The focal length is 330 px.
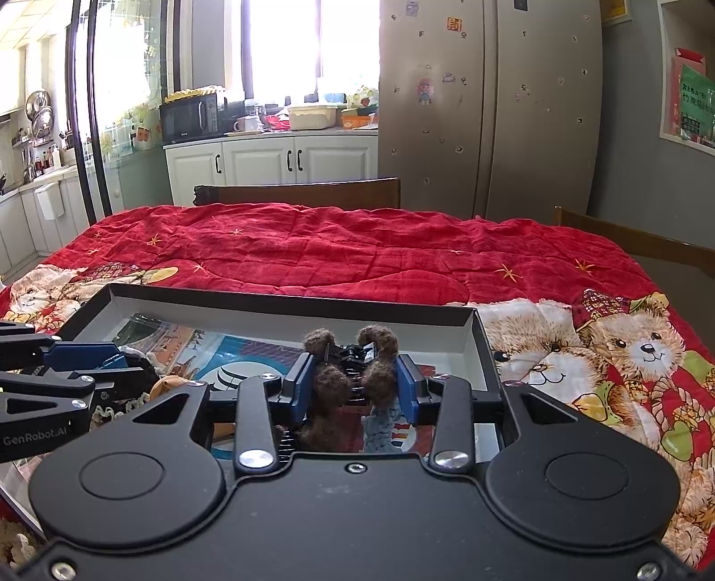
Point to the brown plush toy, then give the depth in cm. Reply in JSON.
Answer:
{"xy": [331, 389], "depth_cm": 12.8}

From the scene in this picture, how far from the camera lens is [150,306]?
0.25 m

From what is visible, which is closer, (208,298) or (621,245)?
(208,298)

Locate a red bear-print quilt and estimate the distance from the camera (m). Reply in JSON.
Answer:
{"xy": [358, 250], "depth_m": 0.374}

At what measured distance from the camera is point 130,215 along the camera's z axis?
51.3 cm

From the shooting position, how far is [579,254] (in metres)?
0.37

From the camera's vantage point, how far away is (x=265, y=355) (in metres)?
0.23

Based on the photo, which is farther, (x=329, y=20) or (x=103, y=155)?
(x=329, y=20)

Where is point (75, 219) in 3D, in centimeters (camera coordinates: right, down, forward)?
(-220.7, -49.1, 189.0)

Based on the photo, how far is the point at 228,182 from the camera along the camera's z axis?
1.76 meters

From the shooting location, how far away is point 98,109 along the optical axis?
1.24 m

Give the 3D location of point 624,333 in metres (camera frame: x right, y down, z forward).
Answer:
(0.253, 0.049, 0.235)

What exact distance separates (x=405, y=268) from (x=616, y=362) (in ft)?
0.77

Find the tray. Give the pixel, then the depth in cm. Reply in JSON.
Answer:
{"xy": [286, 309], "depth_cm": 23.8}

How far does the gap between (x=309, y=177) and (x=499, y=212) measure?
968 mm

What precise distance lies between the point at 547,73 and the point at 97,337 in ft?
4.73

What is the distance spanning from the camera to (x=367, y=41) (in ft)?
5.34

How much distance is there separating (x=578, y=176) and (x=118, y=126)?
7.917 ft

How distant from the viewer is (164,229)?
0.44m

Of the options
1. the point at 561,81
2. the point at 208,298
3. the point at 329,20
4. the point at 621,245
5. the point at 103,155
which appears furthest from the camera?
the point at 329,20
